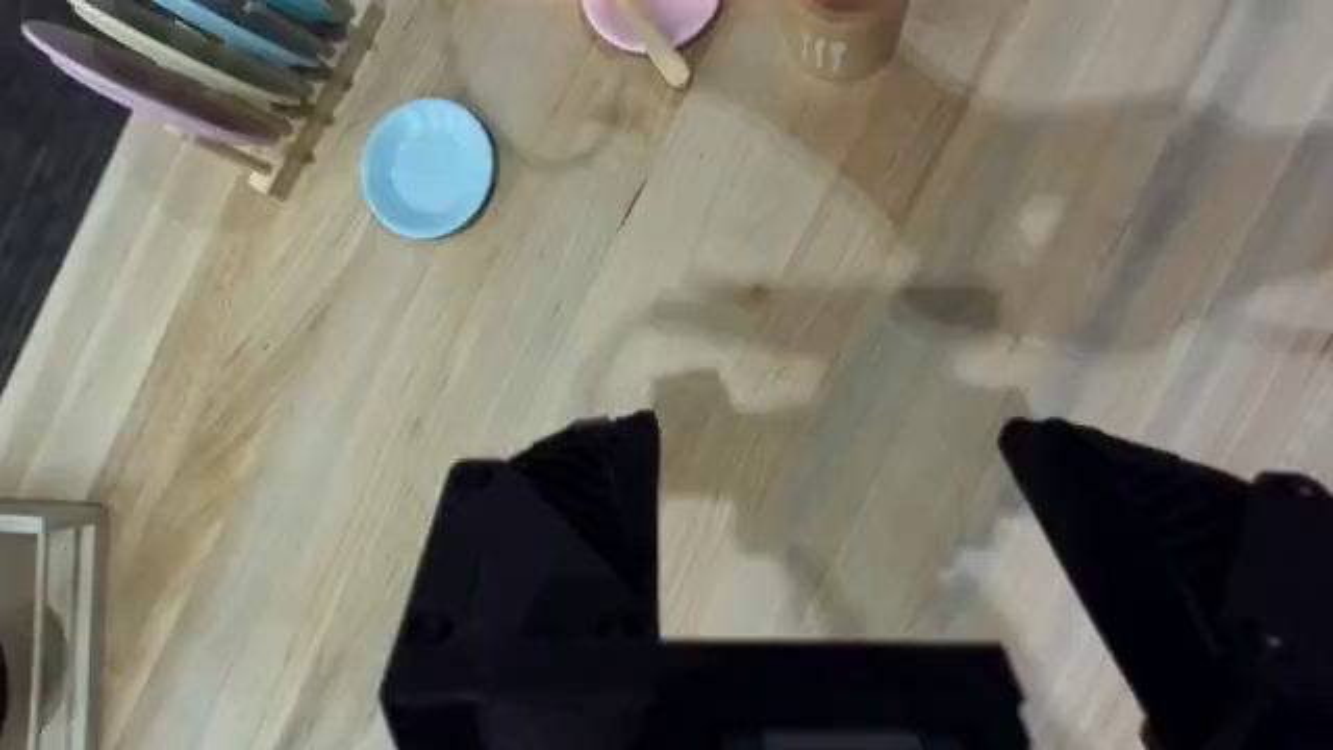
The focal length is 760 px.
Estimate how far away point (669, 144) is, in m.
0.41
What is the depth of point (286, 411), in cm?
44.7
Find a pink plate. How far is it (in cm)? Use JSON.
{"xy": [109, 69], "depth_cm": 34.1}
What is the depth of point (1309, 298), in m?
0.36
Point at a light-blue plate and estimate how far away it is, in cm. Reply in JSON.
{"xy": [428, 157], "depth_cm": 43.1}
